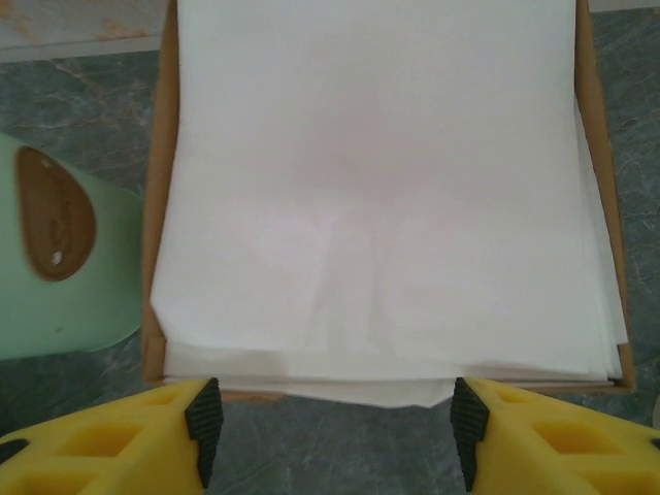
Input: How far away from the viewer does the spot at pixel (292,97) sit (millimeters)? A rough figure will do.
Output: about 208 mm
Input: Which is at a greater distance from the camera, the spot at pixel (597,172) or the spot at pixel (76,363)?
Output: the spot at pixel (76,363)
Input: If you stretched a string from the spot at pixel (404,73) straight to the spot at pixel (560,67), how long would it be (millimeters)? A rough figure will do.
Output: about 73 mm
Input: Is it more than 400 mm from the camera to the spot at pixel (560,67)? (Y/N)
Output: N
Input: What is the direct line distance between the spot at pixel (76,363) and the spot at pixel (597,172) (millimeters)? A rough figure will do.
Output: about 303 mm
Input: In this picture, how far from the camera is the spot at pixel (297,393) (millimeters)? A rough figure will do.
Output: about 180 mm
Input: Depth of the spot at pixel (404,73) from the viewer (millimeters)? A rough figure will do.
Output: about 204 mm
